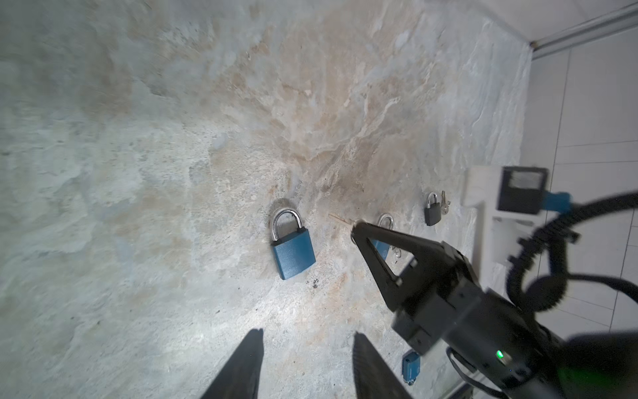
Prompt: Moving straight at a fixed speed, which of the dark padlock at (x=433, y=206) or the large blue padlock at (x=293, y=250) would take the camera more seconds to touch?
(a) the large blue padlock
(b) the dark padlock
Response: b

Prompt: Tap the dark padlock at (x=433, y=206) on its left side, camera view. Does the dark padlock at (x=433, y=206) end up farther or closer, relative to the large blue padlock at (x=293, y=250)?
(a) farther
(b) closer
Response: a

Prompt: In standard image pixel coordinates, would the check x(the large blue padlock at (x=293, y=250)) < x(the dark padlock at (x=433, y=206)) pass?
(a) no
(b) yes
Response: b

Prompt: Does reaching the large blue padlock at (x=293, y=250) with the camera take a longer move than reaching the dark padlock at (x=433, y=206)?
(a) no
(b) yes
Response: a

